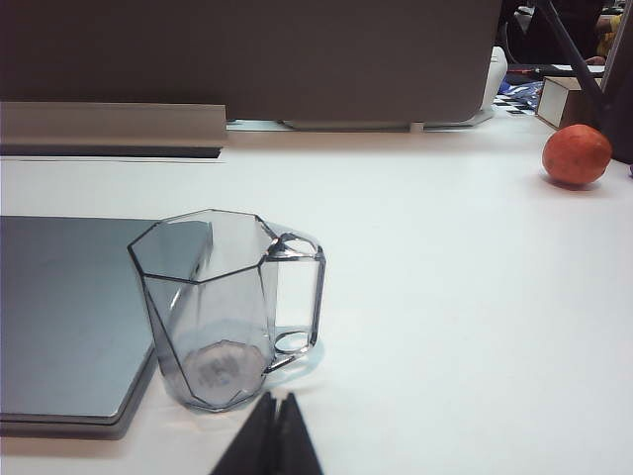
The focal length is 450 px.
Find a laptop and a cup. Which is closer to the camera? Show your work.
Laptop: at (69, 317), depth ~ 31.8 cm
Cup: at (220, 306), depth ~ 23.3 cm
Comparison: 23.3 < 31.8
Closer: cup
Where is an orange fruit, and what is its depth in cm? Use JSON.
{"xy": [576, 154], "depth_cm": 56.7}
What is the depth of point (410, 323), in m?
0.351
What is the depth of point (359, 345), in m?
0.327
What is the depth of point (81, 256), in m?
0.384
